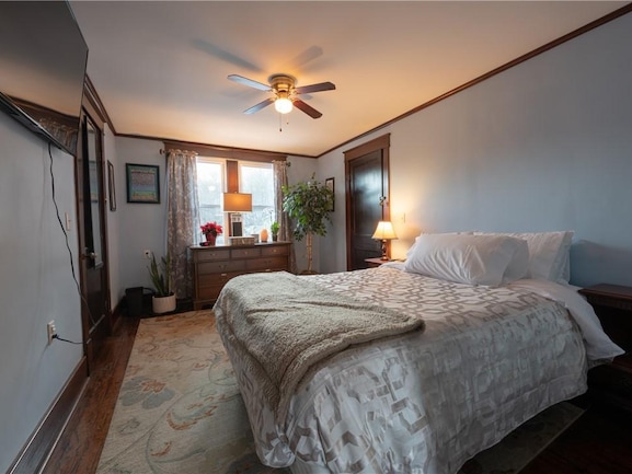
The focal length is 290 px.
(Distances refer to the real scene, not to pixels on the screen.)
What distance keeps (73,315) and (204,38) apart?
7.09 ft

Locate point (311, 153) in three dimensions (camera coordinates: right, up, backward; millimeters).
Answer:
(-68, 1533, -5245)

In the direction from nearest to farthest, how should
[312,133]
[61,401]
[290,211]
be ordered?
[61,401]
[312,133]
[290,211]

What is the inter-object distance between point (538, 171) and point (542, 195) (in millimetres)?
197

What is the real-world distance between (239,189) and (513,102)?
385 centimetres

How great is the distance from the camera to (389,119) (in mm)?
3627

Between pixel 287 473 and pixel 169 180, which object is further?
pixel 169 180

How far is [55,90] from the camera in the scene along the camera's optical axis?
1515mm

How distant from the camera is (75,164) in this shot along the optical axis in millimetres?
2241

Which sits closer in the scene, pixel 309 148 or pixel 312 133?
pixel 312 133

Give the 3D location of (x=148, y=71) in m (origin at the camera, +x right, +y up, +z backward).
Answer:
(-1.40, 1.39, -2.45)

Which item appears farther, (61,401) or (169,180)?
(169,180)

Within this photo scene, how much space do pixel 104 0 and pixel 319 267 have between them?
4452 millimetres

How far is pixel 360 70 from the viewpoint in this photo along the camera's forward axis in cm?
243

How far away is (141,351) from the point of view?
2.67 m

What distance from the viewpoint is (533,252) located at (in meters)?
1.99

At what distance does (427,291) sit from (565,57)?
6.56ft

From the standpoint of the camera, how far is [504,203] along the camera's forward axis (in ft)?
8.06

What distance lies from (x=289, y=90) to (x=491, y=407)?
8.58ft

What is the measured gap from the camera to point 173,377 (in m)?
2.21

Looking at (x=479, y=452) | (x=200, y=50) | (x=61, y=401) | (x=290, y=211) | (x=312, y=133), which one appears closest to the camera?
(x=479, y=452)

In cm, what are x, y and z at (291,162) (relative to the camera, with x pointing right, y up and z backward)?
(-43, 137, -523)

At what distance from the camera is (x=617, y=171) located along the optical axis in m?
1.80
